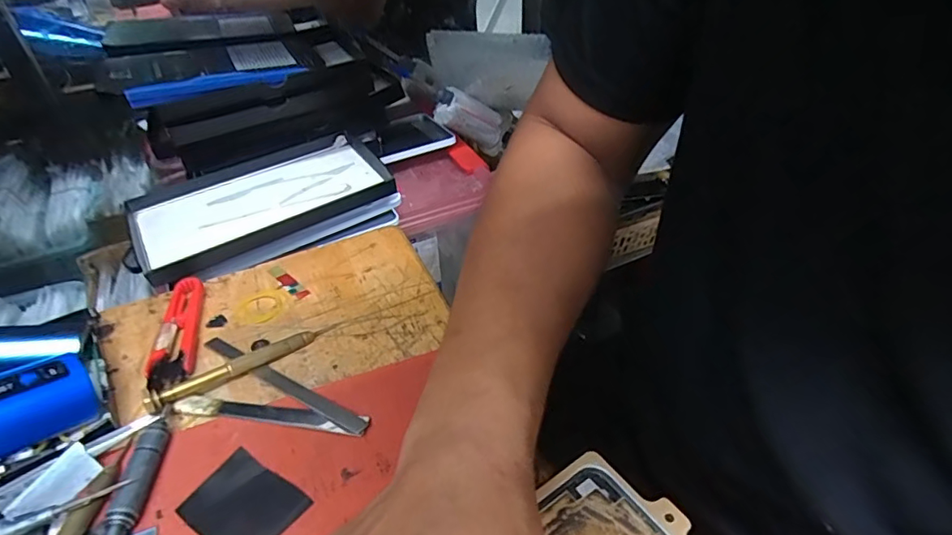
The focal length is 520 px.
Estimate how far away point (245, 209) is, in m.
0.420
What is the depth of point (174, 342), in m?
0.320
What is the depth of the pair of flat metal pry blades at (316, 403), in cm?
28.2
